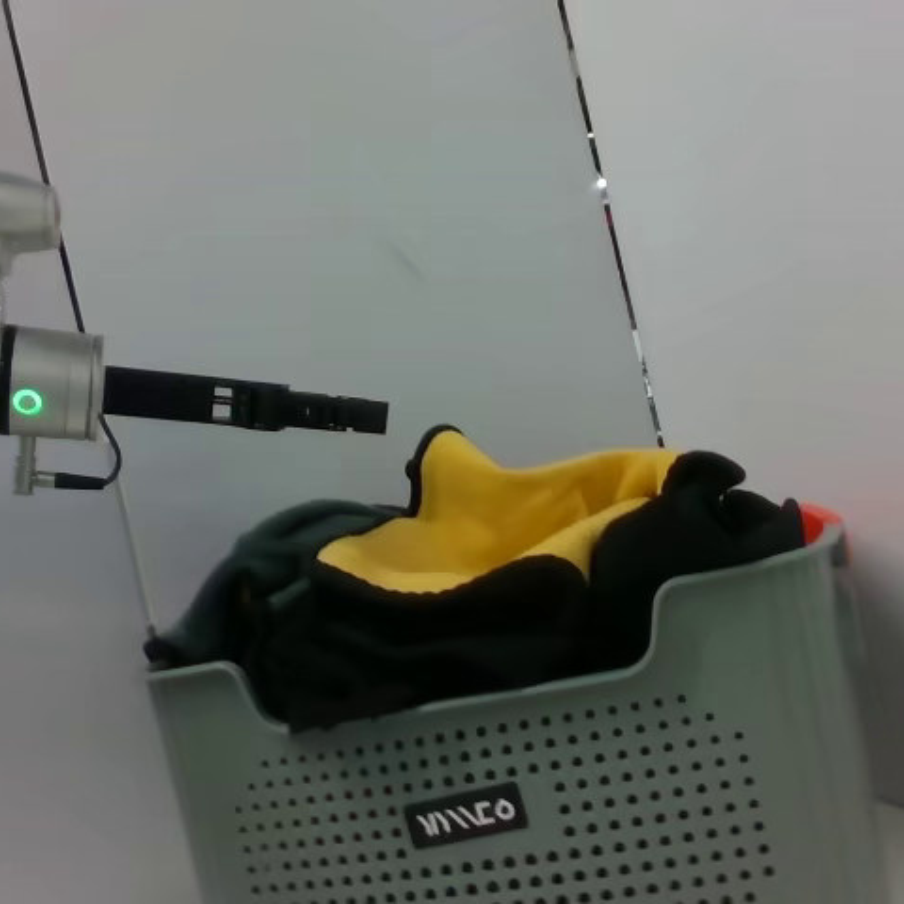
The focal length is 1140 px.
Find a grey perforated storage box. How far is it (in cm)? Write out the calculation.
Pixel: (692, 776)
Endpoints: (195, 857), (856, 716)
Apparent size = sqrt((856 - 195)^2 + (857 - 716)^2) = 676 px
Real size ≈ 32.2 cm
Depth = focal length * real size / apparent size = 1140 * 32.2 / 676 = 54.3 cm
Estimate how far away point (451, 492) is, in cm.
65.6
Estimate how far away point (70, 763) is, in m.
0.719
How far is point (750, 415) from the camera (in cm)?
76.1
